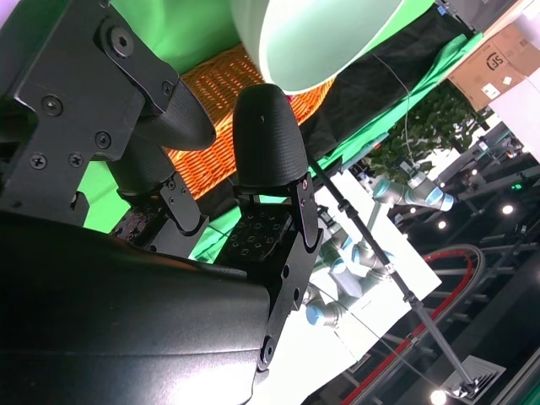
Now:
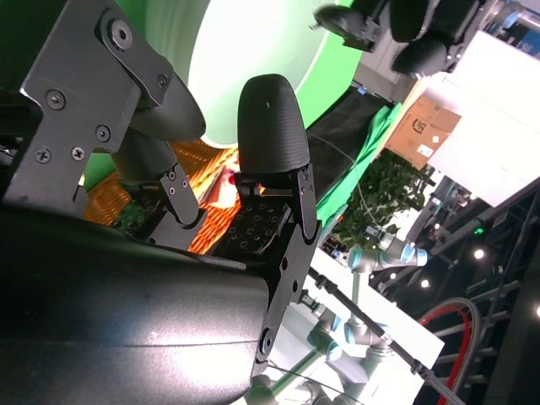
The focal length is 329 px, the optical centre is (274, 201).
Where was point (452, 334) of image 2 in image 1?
[452, 275]
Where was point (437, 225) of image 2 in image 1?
[475, 171]
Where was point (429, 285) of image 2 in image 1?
[445, 227]
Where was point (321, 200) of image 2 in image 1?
[363, 126]
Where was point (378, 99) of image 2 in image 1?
[457, 24]
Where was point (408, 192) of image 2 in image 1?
[456, 131]
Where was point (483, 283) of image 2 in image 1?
[501, 238]
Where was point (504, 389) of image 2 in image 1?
[482, 330]
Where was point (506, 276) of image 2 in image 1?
[527, 236]
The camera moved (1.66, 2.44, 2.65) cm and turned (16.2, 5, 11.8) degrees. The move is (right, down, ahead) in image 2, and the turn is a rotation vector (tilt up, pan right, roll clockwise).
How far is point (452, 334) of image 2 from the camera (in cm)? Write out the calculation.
Same point in image 1: (452, 275)
Lens distortion: small
With the camera's turn undone = (452, 275) rotated by (-16.2, -5, -11.8) degrees = (452, 336)
Parallax in y = 336 - 334 = 2 px, too small to triangulate
Estimated depth ≈ 407.2 cm
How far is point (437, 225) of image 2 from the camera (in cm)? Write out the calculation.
Same point in image 1: (475, 171)
Lens distortion: small
With the camera's turn undone = (475, 171) rotated by (-16.2, -5, -11.8) degrees = (437, 227)
Parallax in y = 227 - 225 = 2 px, too small to triangulate
Estimated depth ≈ 480.5 cm
